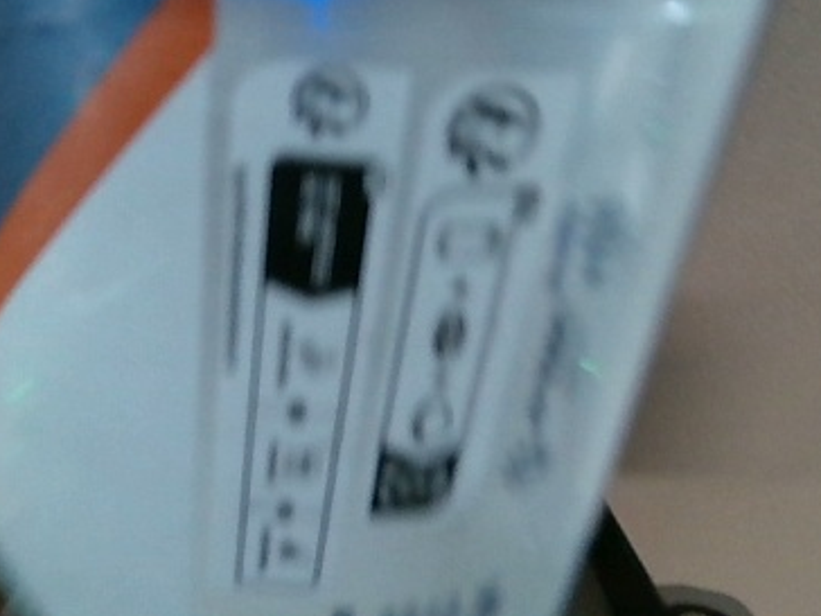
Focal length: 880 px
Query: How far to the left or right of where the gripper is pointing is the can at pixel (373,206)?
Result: right: 1.2 cm
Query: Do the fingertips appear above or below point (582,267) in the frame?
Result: below
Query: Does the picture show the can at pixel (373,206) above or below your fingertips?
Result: above
